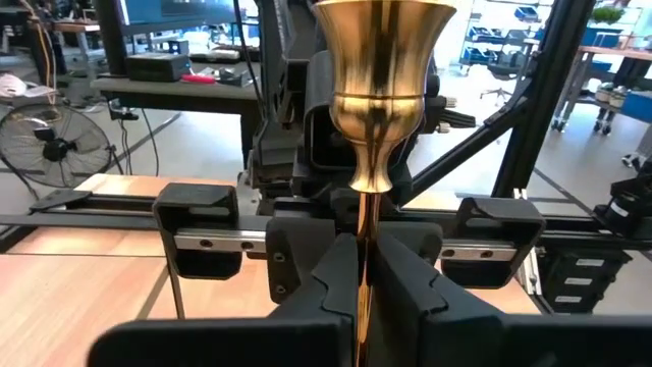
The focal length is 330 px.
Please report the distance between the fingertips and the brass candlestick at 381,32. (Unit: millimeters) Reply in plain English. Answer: The brass candlestick at 381,32 sits 65 millimeters from the gripper's fingertips.
